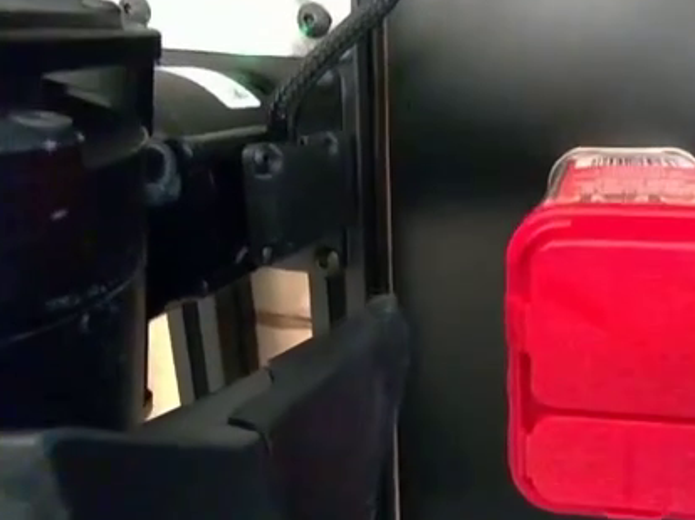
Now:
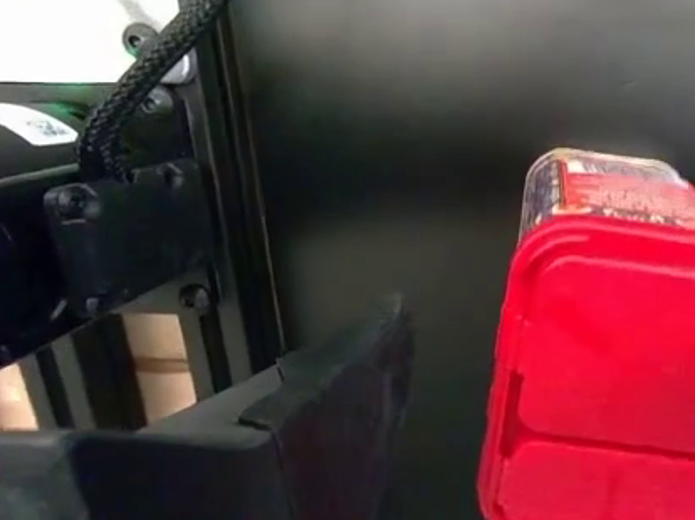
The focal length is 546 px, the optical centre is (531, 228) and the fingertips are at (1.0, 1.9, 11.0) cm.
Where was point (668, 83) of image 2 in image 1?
out of view
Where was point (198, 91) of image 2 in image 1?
[355, 69]
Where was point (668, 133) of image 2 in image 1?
out of view
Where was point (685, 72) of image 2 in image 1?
out of view
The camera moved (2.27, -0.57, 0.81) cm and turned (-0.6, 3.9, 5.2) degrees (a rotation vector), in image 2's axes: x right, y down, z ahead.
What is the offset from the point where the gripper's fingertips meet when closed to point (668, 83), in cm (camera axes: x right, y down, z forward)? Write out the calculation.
In image 1: out of view, so can't triangulate
Depth by eye ≈ 15.0 cm
Right of the camera = (x - centre x) · depth / focal length = (668 - 531) · 15.0 / 546 = 3.8 cm
Down from the camera = (y - centre y) · depth / focal length = (83 - 228) · 15.0 / 546 = -4.0 cm
Offset = (right, down, depth) - fingertips = (3.8, -4.0, 15.0) - (1.0, 1.9, 11.0) = (2.8, -5.9, 4.0) cm
Is that point where the fingertips would close? no
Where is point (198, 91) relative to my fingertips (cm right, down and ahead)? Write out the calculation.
In image 1: (355, 69)
Lens distortion: small
Without the rotation = (355, 69) rotated by (0.6, -3.9, -5.2) degrees = (298, 77)
Shift in x = 298 - 198 = 100 px
Pixels from centre = 298 - 531 = -233 px
Depth = (focal length · move right - pixels from centre · move ahead) / shift = (546 · 2.27 - (-233) · 0.81) / 100 = (1239.42 - (-188.73)) / 100 = 1428.15 / 100 = 14.3 cm
Right of the camera = (x - centre x) · depth / focal length = (198 - 531) · 14.3 / 546 = -8.7 cm
Down from the camera = (y - centre y) · depth / focal length = (91 - 228) · 14.3 / 546 = -3.6 cm
Offset = (right, down, depth) - fingertips = (-8.7, -3.6, 14.3) - (1.0, 1.9, 11.0) = (-9.7, -5.5, 3.3) cm
Is that point where the fingertips would close? no
